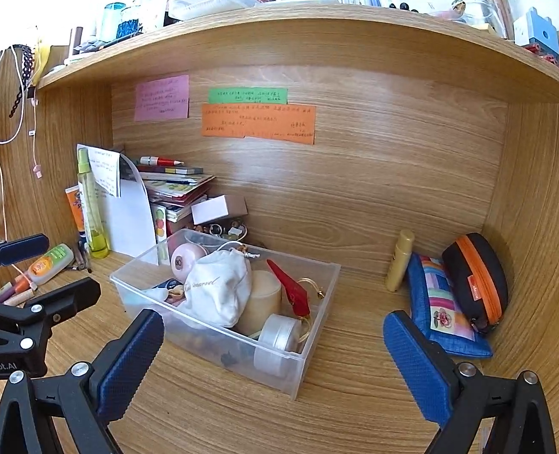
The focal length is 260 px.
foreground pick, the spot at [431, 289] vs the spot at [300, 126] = the spot at [431, 289]
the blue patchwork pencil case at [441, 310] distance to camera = 27.6 cm
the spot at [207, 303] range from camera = 25.8 cm
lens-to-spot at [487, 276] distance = 24.8 cm
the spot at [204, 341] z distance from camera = 25.0 cm
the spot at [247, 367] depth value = 24.3 cm
